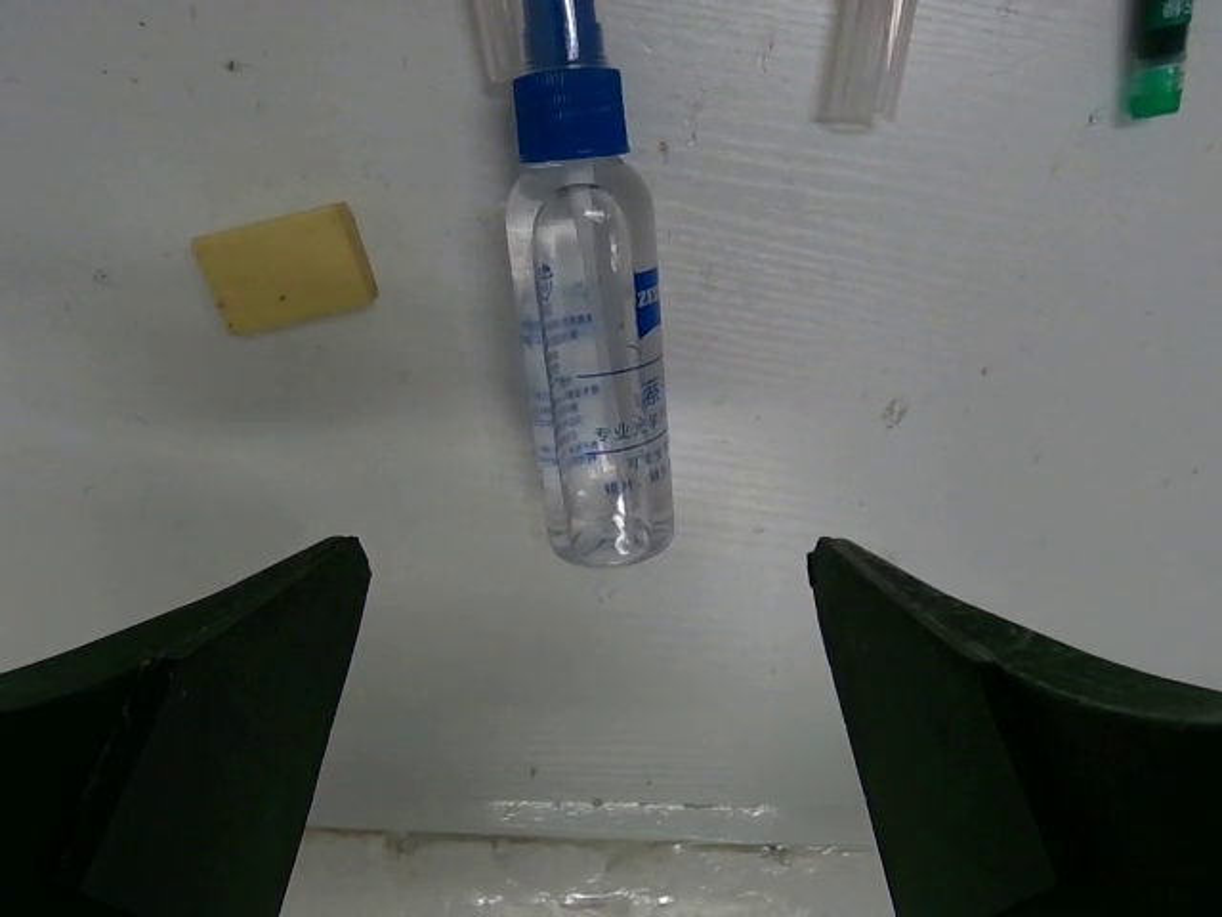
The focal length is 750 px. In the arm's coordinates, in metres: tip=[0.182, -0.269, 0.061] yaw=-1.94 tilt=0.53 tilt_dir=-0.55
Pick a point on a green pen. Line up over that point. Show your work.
Green pen: at (1169, 48)
Spot straight below the gripper: (577, 489)
Error right in the image ≈ 0.136 m
Error up in the image ≈ 0.095 m
Image right, in the arm's axes = (cos(yaw), sin(yaw)) = (cos(-1.94), sin(-1.94)) = (-0.361, -0.933)
Image up, in the arm's axes = (-sin(yaw), cos(yaw)) = (0.933, -0.361)
Move = error right · image right + error up · image up = 0.136 · (-0.361, -0.933) + 0.095 · (0.933, -0.361) = (0.040, -0.161) m
Target = tip + move = (0.182, -0.269) + (0.040, -0.161) = (0.222, -0.430) m
Length of the move = √(0.040² + (-0.161)²) = 0.166 m
Already lined up (within 0.02 m)? 0.166 ≥ 0.02, so no
